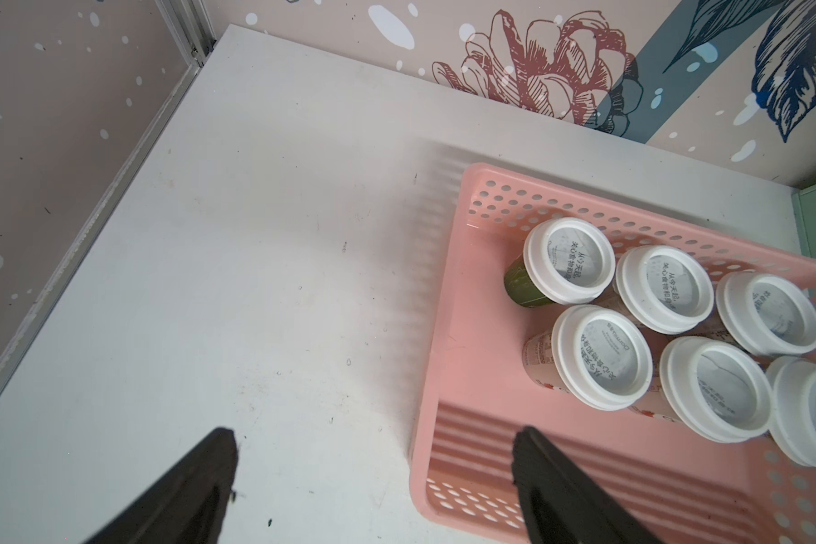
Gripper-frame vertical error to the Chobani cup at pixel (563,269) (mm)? 30 mm down
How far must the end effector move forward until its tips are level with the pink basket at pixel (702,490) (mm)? About 98 mm
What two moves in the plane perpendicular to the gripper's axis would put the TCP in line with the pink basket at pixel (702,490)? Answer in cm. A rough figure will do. 30 cm right, 21 cm down
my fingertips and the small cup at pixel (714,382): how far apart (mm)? About 292 mm
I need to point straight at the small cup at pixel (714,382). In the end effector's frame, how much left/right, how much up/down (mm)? 257 mm right, 90 mm down
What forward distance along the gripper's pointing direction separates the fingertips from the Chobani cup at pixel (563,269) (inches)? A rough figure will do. About 6 in
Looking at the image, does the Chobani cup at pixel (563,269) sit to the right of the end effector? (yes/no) Yes
